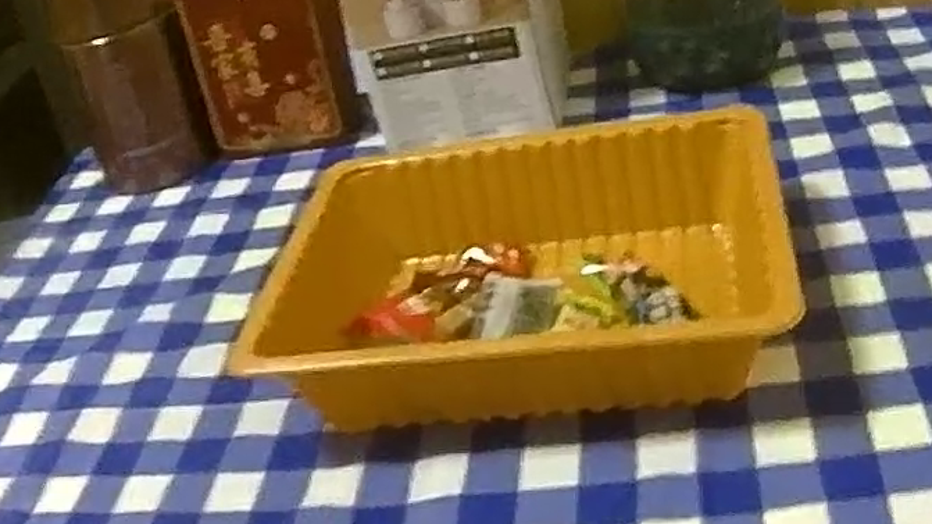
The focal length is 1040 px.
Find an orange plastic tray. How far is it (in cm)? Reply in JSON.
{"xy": [579, 181], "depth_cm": 63.4}
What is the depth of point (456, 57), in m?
0.739
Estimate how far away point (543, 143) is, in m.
0.628
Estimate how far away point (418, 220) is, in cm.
65.6
